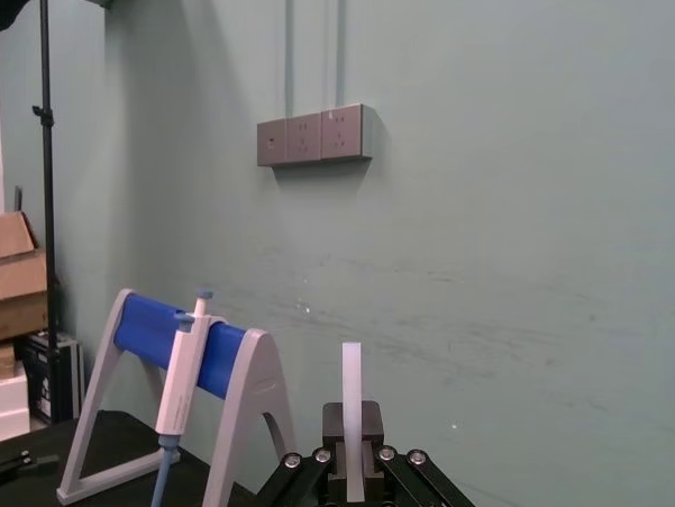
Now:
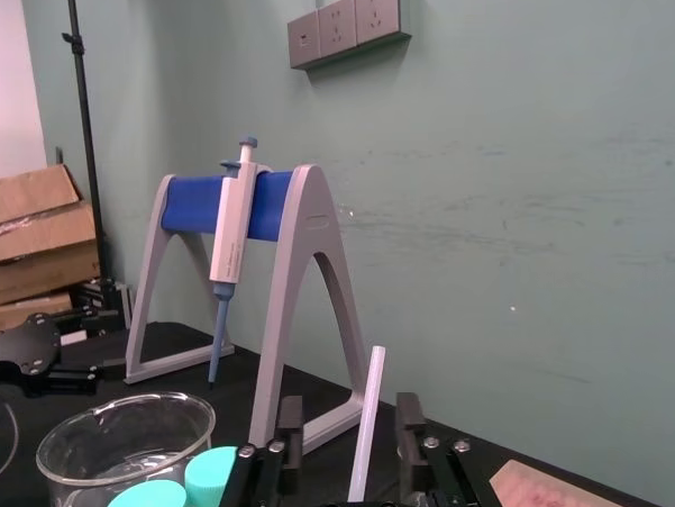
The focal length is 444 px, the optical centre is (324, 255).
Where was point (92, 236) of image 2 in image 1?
[44, 288]
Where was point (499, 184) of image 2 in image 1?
[445, 309]
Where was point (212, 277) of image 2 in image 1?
[159, 428]
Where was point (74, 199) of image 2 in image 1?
[29, 248]
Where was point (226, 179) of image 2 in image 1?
[179, 332]
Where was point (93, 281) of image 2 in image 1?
[41, 333]
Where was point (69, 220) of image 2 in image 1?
[21, 270]
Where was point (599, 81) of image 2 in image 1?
[535, 233]
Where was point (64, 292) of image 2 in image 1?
[8, 344]
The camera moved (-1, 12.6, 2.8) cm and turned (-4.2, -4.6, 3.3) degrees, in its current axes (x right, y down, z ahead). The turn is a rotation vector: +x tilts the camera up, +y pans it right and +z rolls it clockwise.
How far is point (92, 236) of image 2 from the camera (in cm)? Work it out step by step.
Same point in image 1: (44, 288)
Lens distortion: small
With the camera's turn undone = (44, 288) rotated by (4.2, 4.6, -3.3) degrees = (94, 269)
Parallax in y = 269 - 236 = 33 px
Pixels from centre = 269 - 255 = 14 px
Depth = (focal length × move down - pixels from centre × move ahead) / parallax = (444 × 12.6 - 14 × 2.8) / 33 = (5594.4 - 39.2) / 33 = 5555.2 / 33 = 168.3 cm
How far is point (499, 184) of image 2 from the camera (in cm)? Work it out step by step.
Same point in image 1: (445, 309)
Lens distortion: small
With the camera's turn undone = (445, 309) rotated by (4.2, 4.6, -3.3) degrees = (485, 269)
Parallax in y = 269 - 184 = 85 px
Pixels from centre = 269 - 255 = 14 px
Depth = (focal length × move down - pixels from centre × move ahead) / parallax = (444 × 12.6 - 14 × 2.8) / 85 = (5594.4 - 39.2) / 85 = 5555.2 / 85 = 65.4 cm
